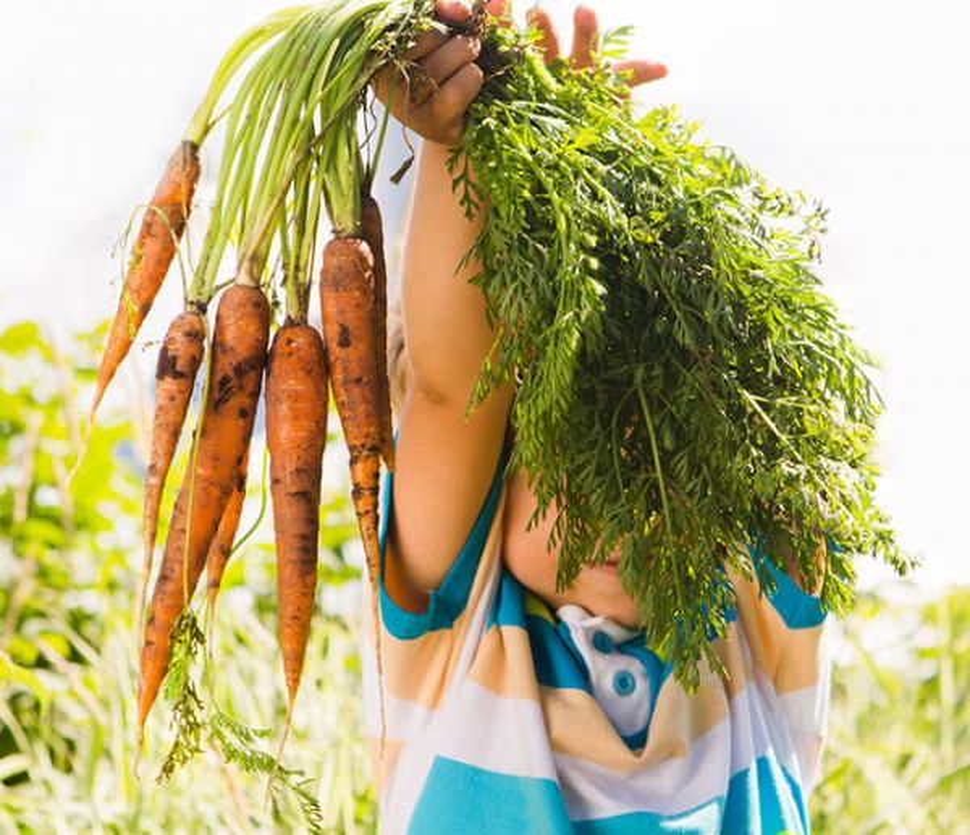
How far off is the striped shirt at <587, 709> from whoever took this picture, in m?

1.029

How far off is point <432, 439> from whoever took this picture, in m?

1.031

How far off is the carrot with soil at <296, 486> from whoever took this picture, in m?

0.920

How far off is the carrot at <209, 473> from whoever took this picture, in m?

0.900

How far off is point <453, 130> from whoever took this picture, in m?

0.898

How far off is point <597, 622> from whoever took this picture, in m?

1.058

